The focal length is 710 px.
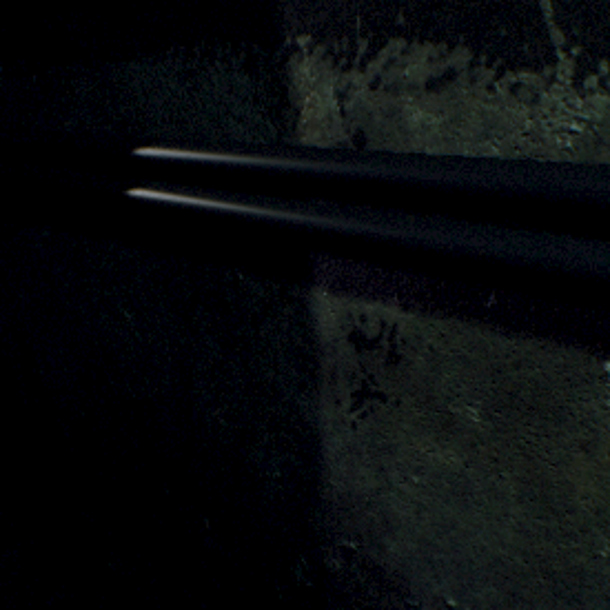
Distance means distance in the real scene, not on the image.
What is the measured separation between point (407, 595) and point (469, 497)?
34 centimetres

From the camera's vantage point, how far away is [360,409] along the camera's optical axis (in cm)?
149

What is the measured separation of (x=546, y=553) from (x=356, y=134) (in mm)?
826

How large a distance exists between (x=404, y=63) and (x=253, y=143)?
0.41m

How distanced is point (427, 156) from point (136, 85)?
3.00 feet

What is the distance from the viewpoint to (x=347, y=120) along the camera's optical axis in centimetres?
133

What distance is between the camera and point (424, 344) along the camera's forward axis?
133 cm

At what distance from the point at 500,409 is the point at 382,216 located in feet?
1.30

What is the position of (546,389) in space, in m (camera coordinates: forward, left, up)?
(1.17, -0.40, -0.14)

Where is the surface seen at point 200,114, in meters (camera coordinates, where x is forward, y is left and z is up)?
(1.61, 0.23, 0.41)

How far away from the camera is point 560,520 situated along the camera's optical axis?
1211 millimetres

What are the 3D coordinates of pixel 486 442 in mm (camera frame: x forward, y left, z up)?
(1282, -328, -254)

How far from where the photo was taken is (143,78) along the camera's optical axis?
1.73m

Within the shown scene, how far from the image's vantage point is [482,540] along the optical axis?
1338mm

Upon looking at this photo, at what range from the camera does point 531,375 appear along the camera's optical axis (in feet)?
3.90

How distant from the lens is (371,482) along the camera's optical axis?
59.8 inches

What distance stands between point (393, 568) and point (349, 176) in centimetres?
87

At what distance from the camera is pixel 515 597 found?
51.7 inches
